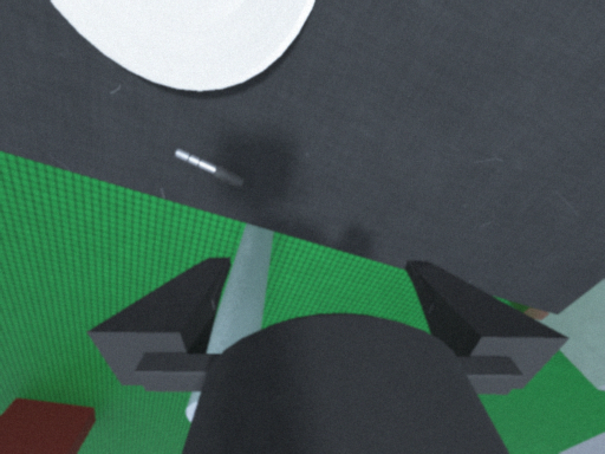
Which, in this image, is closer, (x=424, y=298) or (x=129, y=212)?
(x=424, y=298)

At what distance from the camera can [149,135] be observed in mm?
181

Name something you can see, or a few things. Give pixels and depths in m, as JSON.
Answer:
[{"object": "plug", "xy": [214, 168], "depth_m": 0.187}]

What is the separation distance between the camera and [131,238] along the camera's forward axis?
4.379 feet

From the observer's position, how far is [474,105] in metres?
0.18

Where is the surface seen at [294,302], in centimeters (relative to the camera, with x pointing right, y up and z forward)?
(-4.9, -48.3, 161.8)

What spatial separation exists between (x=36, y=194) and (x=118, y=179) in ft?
4.94

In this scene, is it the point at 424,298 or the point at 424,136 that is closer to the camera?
the point at 424,298

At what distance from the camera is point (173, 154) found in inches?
7.42

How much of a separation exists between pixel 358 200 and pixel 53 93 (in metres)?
0.23

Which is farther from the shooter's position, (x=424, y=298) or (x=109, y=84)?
(x=109, y=84)

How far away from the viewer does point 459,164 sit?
0.20 metres

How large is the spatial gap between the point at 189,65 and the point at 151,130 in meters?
0.06

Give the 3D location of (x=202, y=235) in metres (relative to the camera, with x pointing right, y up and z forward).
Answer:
(-0.532, -0.047, 1.340)

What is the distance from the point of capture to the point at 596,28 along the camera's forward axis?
0.513ft

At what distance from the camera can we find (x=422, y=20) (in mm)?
152

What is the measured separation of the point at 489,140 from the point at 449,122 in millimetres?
37

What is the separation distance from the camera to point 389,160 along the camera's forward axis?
195 millimetres
